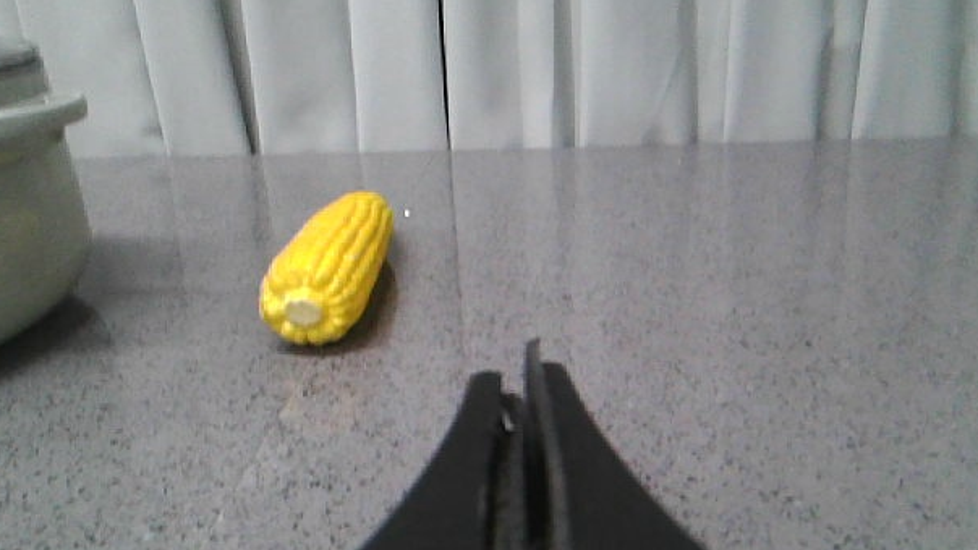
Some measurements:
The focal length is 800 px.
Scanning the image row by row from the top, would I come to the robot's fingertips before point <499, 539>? yes
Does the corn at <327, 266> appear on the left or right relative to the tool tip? left
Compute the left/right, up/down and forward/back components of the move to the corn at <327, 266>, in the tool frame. left: 9.0 cm, down: 8.8 cm, forward: 25.1 cm
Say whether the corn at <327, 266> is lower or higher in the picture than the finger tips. higher
